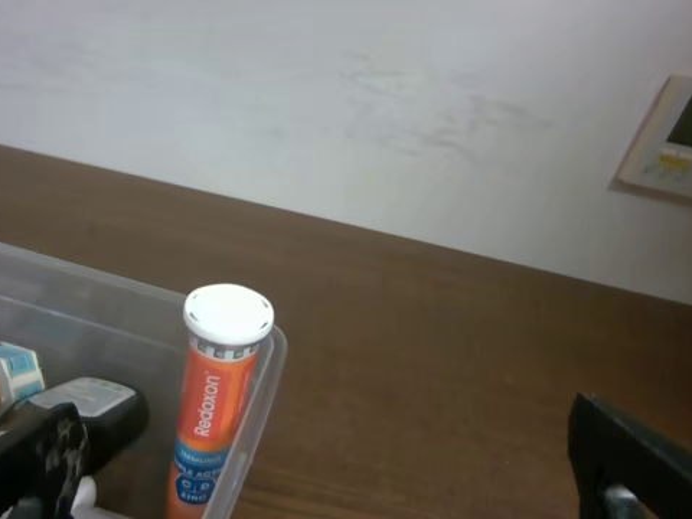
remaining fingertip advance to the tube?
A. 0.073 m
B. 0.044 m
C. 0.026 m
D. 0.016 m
A
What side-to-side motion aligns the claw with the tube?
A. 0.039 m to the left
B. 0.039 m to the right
A
